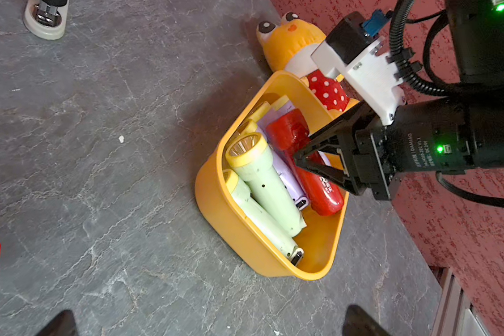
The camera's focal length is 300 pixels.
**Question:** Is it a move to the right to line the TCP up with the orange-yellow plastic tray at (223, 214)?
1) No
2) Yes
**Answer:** 2)

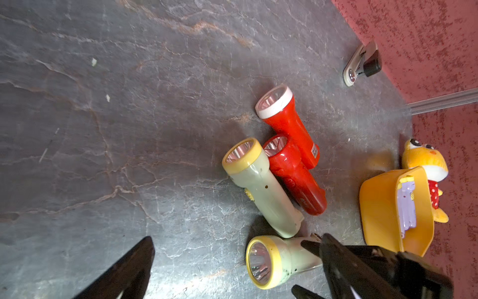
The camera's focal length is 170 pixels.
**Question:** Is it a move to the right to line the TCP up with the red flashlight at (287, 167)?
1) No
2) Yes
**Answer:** 2)

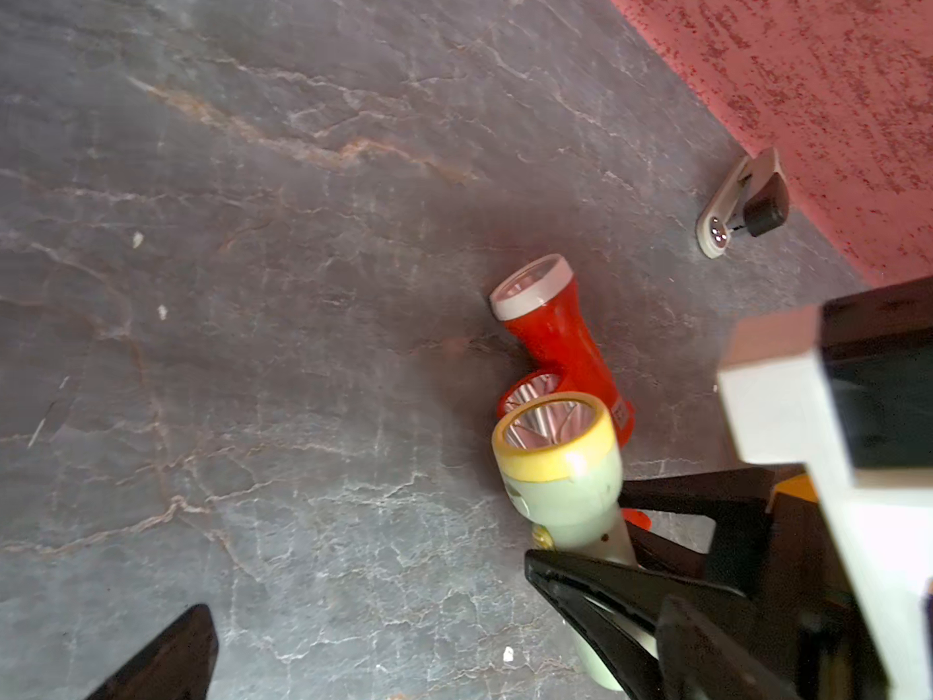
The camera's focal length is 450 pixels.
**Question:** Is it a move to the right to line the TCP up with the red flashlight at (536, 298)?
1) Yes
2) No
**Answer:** 1)

